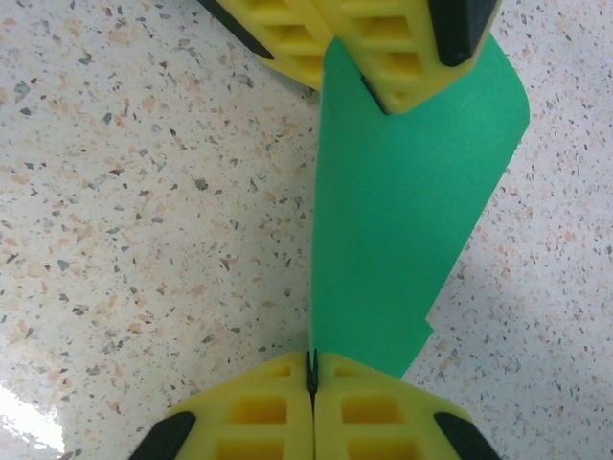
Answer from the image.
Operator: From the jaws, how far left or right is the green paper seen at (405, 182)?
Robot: Something like 0.031 m right.
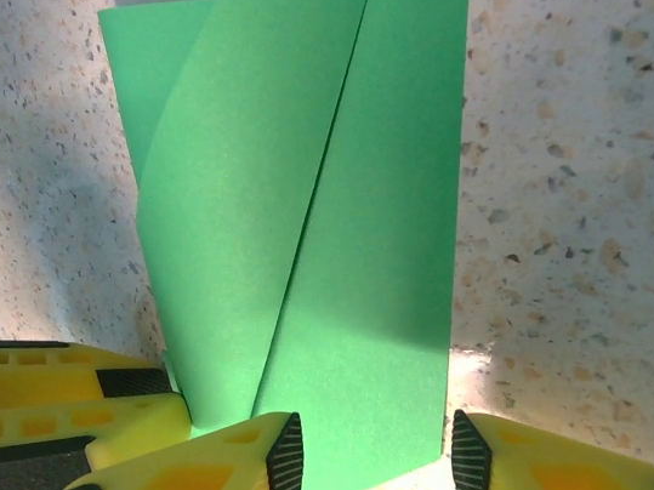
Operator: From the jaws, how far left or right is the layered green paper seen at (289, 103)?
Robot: Something like 0.019 m left.
